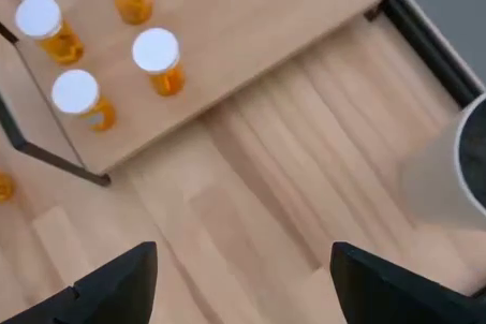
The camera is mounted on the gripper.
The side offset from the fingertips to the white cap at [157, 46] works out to 7cm left.
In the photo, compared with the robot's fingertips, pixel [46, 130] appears higher.
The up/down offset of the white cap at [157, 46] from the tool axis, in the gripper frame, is 7cm up.
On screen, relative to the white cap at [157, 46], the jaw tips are lower.
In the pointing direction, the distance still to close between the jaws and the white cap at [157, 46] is 27cm.
